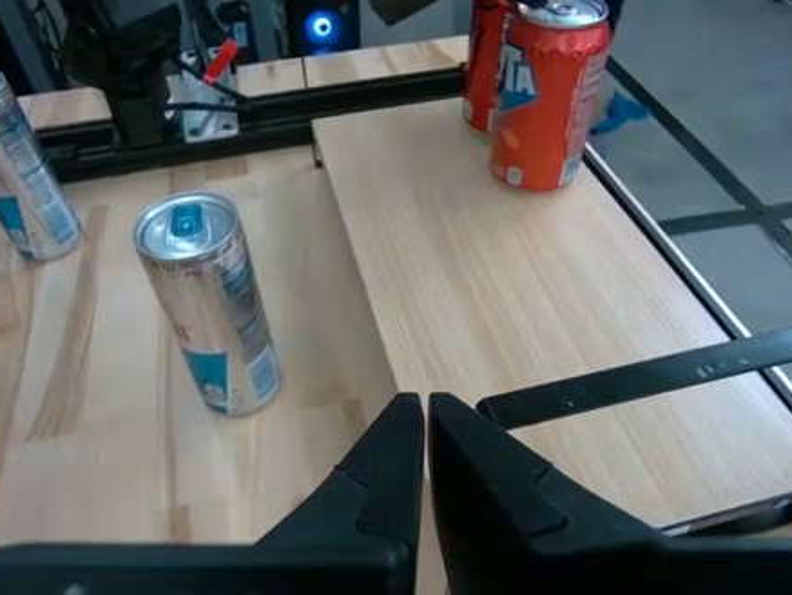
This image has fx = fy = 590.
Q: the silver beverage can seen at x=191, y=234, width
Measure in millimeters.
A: 47 millimeters
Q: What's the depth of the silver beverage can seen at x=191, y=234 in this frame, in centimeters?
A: 28.2 centimeters
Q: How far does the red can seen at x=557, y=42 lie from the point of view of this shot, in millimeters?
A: 350 millimeters
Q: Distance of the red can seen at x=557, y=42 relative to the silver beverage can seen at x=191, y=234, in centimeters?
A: 24.3 centimeters
